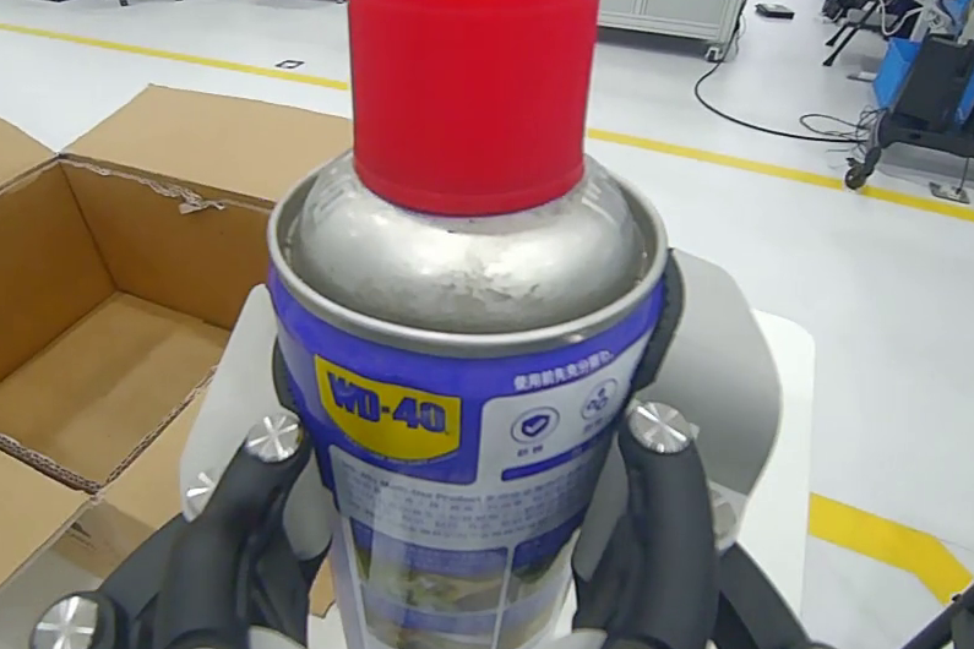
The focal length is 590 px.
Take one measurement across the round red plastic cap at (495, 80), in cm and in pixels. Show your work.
Real span: about 3.1 cm
Endpoints: (352, 80), (589, 80)
Span in pixels = 589 - 352 = 237 px
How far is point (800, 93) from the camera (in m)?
2.77
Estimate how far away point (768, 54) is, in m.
3.22
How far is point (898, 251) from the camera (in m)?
1.76
